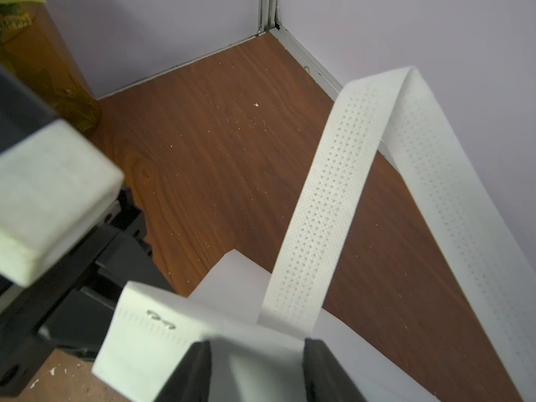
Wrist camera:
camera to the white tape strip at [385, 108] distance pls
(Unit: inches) approximately 4.1 in
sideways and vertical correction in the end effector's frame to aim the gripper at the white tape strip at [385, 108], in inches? right 2.1 in, then up 3.1 in
